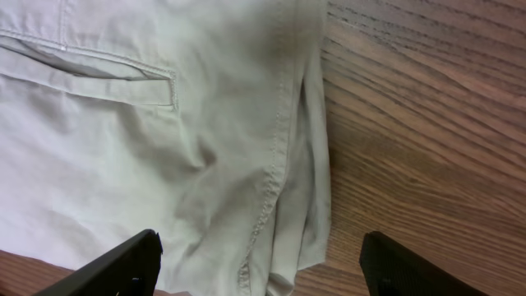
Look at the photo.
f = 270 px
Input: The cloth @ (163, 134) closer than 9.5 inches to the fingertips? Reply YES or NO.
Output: YES
